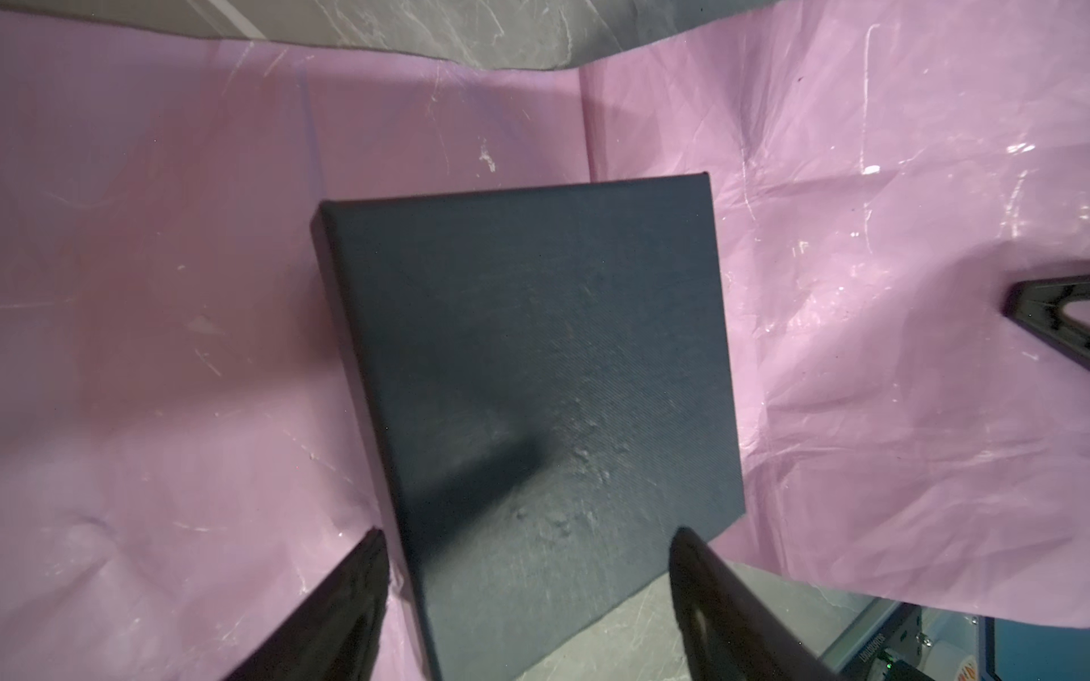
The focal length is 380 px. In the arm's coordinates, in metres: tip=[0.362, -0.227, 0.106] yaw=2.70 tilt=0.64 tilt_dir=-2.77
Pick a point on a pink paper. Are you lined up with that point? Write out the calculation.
Pink paper: pixel (883, 129)
Spot straight below the gripper: (505, 528)
Gap right in the picture ≈ 0.134 m
Gap up in the picture ≈ 0.119 m
Picture right, in the arm's axes = (cos(yaw), sin(yaw)) = (cos(2.70), sin(2.70)) = (-0.904, 0.427)
Picture up, in the arm's axes = (-sin(yaw), cos(yaw)) = (-0.427, -0.904)
Move = gap right × picture right + gap up × picture up = 0.134 × (-0.904, 0.427) + 0.119 × (-0.427, -0.904) = (-0.172, -0.050) m
Target = tip + move = (0.362, -0.227) + (-0.172, -0.050) = (0.190, -0.277) m
Length of the move = √((-0.172)² + (-0.050)²) = 0.179 m
Lined up (within 0.02 m)? 0.179 ≥ 0.02, so no
